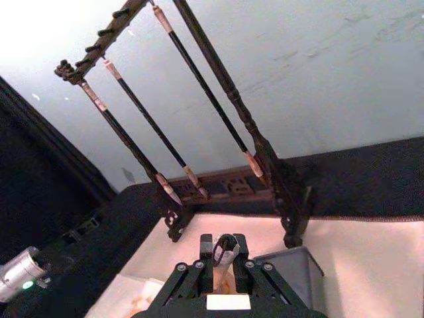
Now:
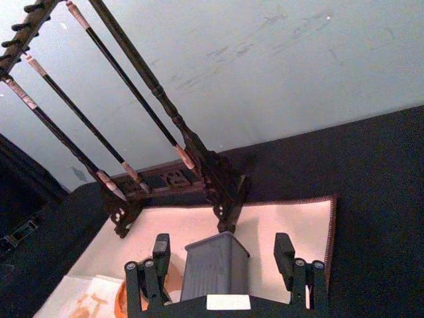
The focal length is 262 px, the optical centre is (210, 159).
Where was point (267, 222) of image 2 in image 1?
[341, 240]
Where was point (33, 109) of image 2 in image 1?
[103, 111]
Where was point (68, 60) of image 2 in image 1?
[131, 66]
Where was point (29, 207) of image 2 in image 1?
[81, 203]
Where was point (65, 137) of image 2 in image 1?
[129, 139]
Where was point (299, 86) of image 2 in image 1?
[377, 92]
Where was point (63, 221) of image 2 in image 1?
[113, 220]
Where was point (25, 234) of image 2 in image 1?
[87, 231]
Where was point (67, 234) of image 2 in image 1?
[118, 233]
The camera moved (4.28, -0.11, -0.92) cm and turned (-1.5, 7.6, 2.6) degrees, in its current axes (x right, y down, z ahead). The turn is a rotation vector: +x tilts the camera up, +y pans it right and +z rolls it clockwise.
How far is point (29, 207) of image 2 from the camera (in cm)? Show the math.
In image 1: (81, 203)
Lens distortion: small
Corrected for the turn = (81, 203) rotated by (1.5, -7.6, -2.6) degrees = (37, 206)
Disparity in x = 37 - 29 = 8 px, too small to triangulate
Depth by eye: about 99.8 cm
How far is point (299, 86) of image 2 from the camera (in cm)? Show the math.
In image 1: (377, 92)
Lens distortion: small
Corrected for the turn = (377, 92) rotated by (1.5, -7.6, -2.6) degrees = (330, 83)
Disparity in x = 330 - 299 = 31 px
Pixels from centre = 330 - 210 = 120 px
Depth = (focal length * move right - pixels from centre * move ahead) / disparity = (262 * 4.28 - 120 * (-0.92)) / 31 = (1121.36 - (-110.4)) / 31 = 1231.76 / 31 = 39.7 cm
